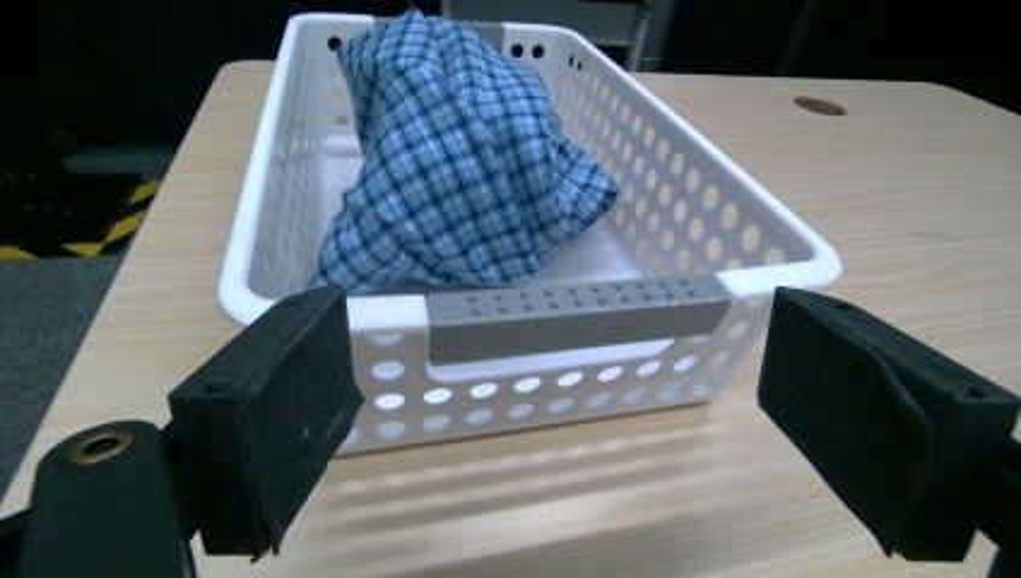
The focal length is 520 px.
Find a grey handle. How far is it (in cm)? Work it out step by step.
Pixel: (490, 323)
Opposite edges: (576, 285), (582, 348)
Apparent size = √((582 − 576)² + (348 − 285)²) = 63 px
Actual size ≈ 1.6 cm
Depth = focal length × actual size ÷ apparent size = 520 × 1.6 ÷ 63 = 13.2 cm
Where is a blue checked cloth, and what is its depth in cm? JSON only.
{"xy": [477, 191], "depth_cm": 18.6}
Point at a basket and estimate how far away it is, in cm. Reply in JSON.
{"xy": [624, 333], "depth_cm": 13.5}
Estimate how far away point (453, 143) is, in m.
0.185
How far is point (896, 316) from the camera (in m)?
0.263
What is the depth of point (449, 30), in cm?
23.0
